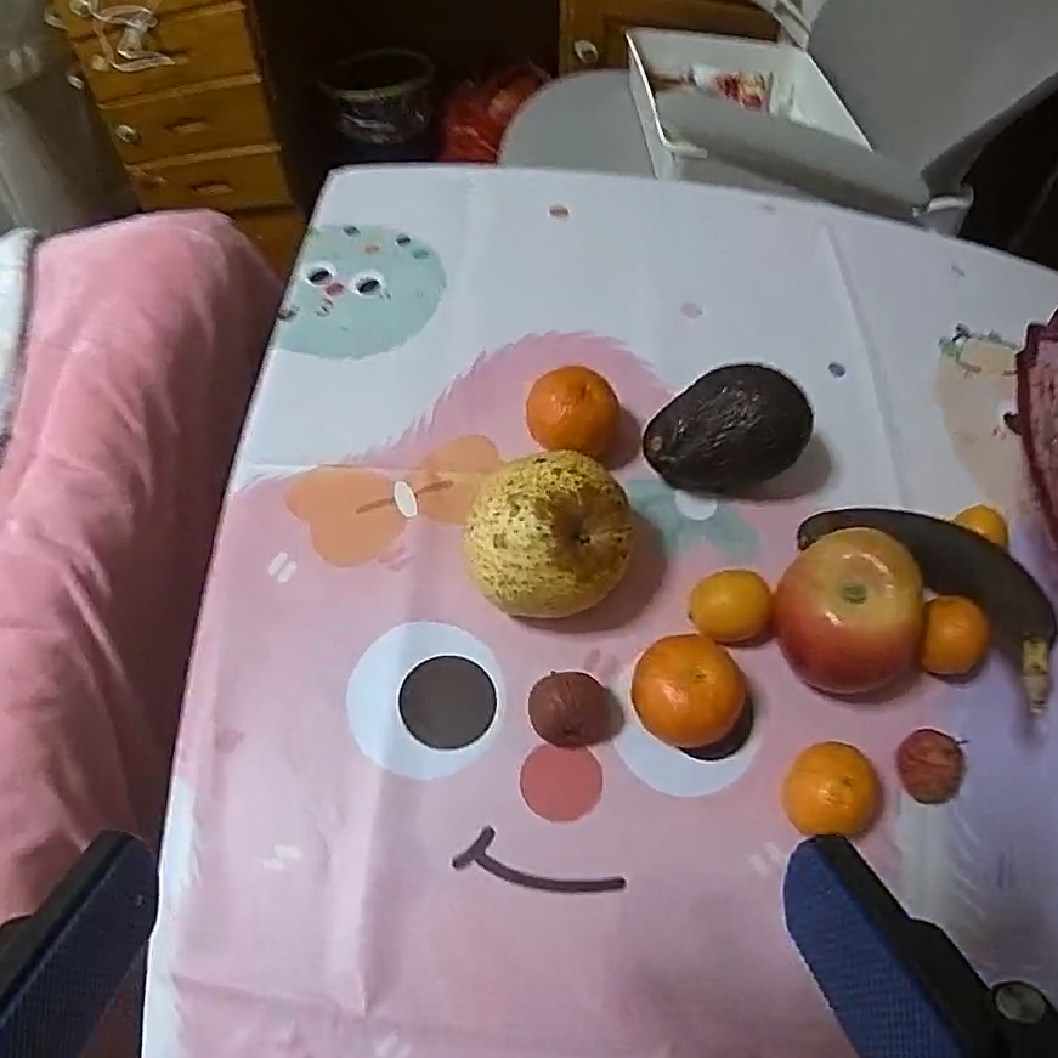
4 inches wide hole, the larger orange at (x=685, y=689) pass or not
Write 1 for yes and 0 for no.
1
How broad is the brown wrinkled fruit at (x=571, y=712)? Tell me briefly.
It's about 1.4 inches across.
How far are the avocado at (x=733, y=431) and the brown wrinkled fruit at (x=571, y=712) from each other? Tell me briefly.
Close to 5.5 inches.
